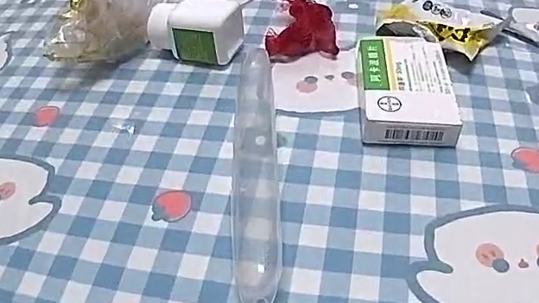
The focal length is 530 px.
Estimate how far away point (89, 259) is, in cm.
26.9
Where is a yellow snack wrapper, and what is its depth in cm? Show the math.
Pixel: (420, 17)
Edge pixels: (386, 10), (492, 39)
Size in the image = sqrt((492 - 386)^2 + (39 - 10)^2) = 110 px
Actual size: about 9.3 cm
Depth = focal length * actual size / size in the image = 530 * 9.3 / 110 = 44.8 cm
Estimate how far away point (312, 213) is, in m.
0.297
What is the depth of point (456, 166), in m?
0.325
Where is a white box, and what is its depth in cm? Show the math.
Pixel: (405, 79)
Edge pixels: (359, 91), (453, 91)
Size in the image = 453 - 359 = 94 px
Actual size: about 6.2 cm
Depth = focal length * actual size / size in the image = 530 * 6.2 / 94 = 35.0 cm
